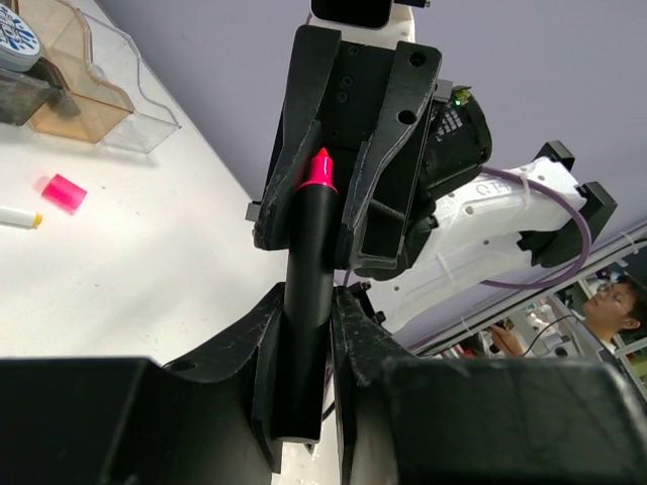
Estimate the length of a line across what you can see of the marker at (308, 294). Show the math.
Physical size ≈ 1.3 cm
Opposite edges: (285, 293), (332, 297)
Size in the image = sqrt((332 - 285)^2 + (297 - 293)^2) = 47 px
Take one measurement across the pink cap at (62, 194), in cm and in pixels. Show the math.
Physical size ≈ 2.5 cm
Opposite edges: (57, 204), (71, 182)
Size in the image = sqrt((71 - 57)^2 + (204 - 182)^2) = 26 px
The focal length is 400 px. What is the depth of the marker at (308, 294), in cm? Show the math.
Depth = focal length * physical size / size in the image = 400 * 1.3 / 47 = 11.1 cm
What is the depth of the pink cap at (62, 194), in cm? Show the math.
Depth = focal length * physical size / size in the image = 400 * 2.5 / 26 = 38.5 cm
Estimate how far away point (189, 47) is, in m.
0.72
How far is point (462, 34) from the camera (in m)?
0.63
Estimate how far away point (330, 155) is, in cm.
18.7
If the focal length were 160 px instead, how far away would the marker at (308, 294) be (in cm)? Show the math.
Depth = focal length * physical size / size in the image = 160 * 1.3 / 47 = 4.4 cm
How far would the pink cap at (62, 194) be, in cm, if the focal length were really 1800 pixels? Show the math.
Depth = focal length * physical size / size in the image = 1800 * 2.5 / 26 = 173.1 cm
